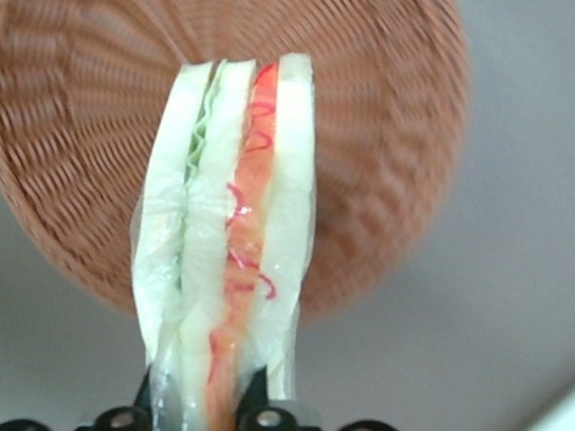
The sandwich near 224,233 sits 147 mm from the camera.
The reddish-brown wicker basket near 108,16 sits 354 mm from the camera.
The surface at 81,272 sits 352 mm from the camera.
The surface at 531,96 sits 362 mm from the camera.
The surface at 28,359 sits 437 mm from the camera.
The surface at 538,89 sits 361 mm from the camera.
